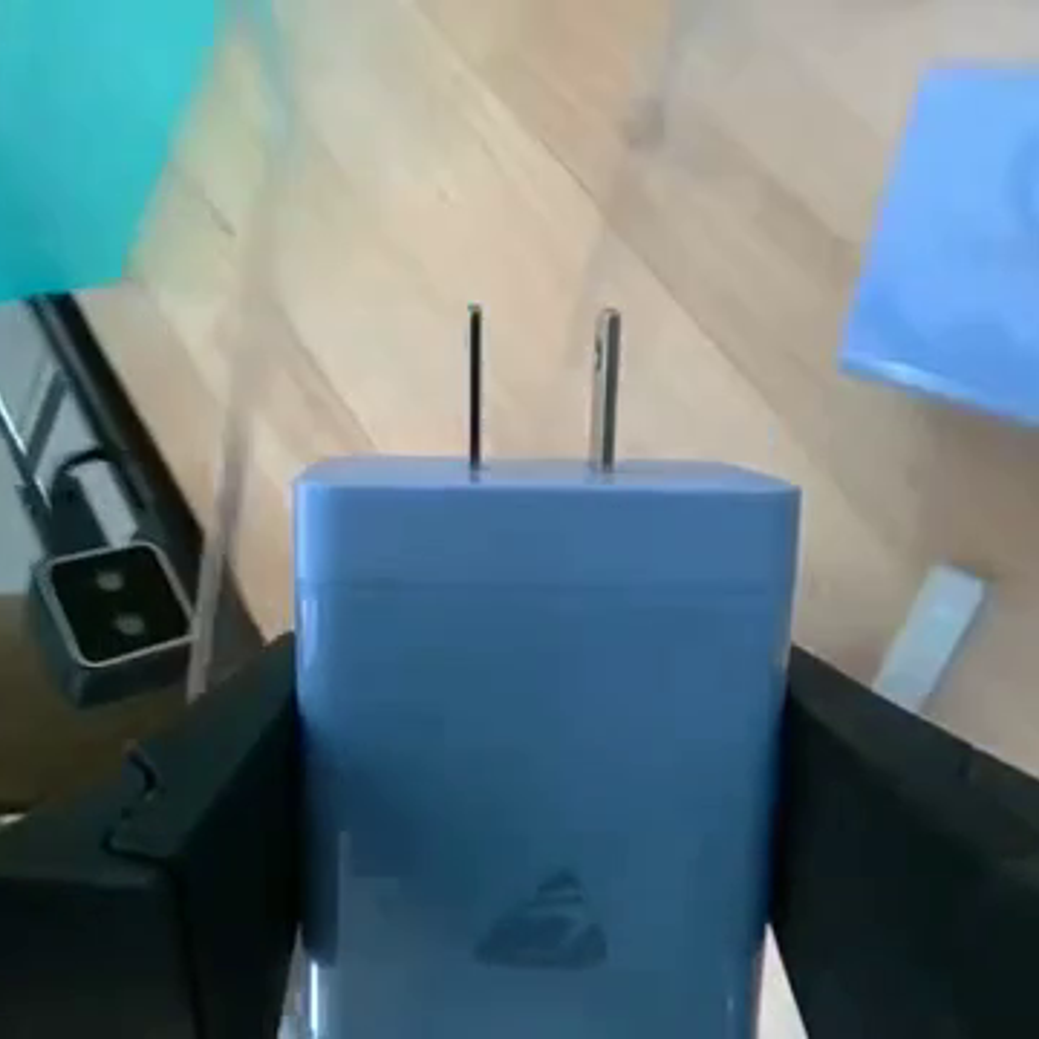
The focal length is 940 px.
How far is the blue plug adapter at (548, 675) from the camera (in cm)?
7.9
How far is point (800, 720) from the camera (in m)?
0.083
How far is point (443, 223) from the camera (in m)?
0.233
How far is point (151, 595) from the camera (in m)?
0.313
